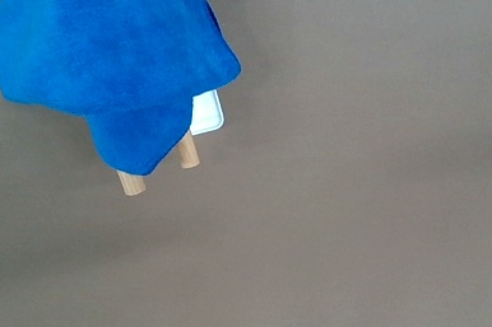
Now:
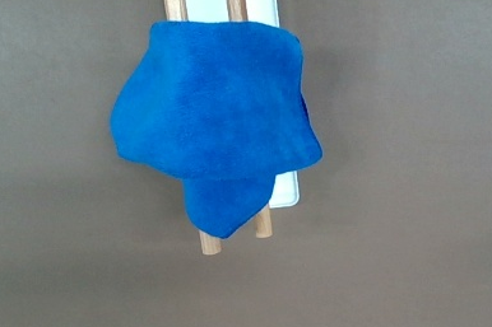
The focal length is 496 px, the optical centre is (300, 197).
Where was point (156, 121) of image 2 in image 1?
[38, 51]
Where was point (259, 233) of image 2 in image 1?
[185, 163]
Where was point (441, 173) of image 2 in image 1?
[369, 73]
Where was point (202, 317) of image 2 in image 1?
[141, 260]
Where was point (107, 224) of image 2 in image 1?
[14, 178]
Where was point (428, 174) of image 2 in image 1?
[356, 76]
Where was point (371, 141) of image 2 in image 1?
[292, 48]
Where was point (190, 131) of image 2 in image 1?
[82, 58]
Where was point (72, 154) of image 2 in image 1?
out of view
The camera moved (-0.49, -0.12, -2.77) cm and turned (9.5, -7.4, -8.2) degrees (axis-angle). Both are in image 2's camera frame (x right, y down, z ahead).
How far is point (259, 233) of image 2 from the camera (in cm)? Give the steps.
Match in image 1: (185, 163)
Lens distortion: small
Corrected for the turn = (185, 163) rotated by (-9.5, 7.4, 8.2) degrees = (251, 234)
Shift in x = 251 - 259 = -8 px, too small to triangulate
Depth ≈ 41.7 cm
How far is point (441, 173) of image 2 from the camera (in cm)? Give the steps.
Match in image 1: (369, 73)
Lens distortion: small
Corrected for the turn = (369, 73) rotated by (-9.5, 7.4, 8.2) degrees = (445, 171)
Shift in x = 445 - 441 = 4 px, too small to triangulate
Depth ≈ 51.3 cm
